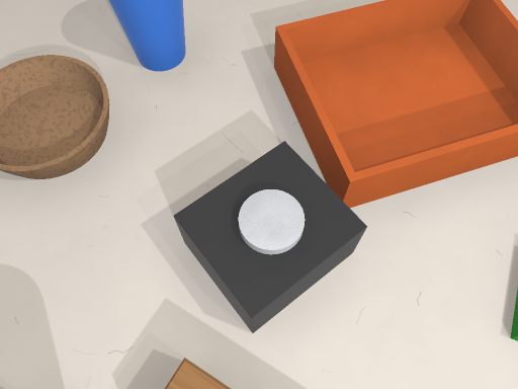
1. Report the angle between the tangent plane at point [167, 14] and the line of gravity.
6°
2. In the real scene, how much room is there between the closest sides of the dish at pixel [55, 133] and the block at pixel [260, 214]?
0.10m
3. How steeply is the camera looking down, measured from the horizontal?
63°
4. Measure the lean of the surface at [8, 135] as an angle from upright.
90°
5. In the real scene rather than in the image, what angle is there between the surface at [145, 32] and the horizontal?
84°
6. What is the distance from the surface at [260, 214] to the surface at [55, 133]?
0.21m
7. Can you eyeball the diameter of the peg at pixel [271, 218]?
0.04m
